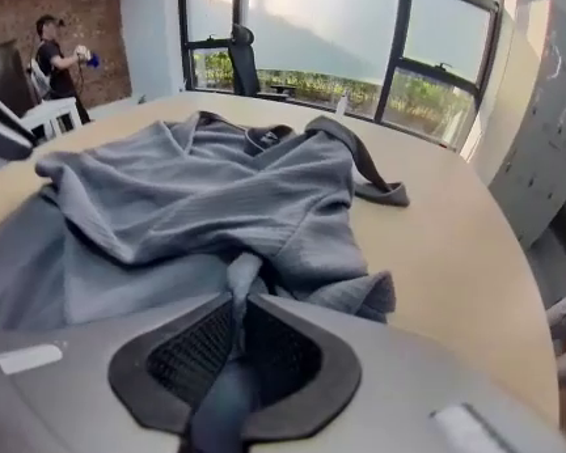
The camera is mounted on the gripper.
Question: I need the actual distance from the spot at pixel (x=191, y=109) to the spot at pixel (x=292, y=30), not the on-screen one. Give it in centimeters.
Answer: 196 cm

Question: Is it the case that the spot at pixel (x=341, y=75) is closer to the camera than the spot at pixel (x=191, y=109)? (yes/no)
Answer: no

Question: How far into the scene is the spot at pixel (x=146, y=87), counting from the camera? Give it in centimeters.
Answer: 205 cm

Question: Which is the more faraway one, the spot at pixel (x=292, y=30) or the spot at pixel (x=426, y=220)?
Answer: the spot at pixel (x=292, y=30)

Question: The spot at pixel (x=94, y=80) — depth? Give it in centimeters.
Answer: 153 cm

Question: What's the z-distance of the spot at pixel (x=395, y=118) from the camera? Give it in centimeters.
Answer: 175 cm

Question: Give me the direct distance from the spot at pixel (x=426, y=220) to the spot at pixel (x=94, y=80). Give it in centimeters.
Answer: 369 cm

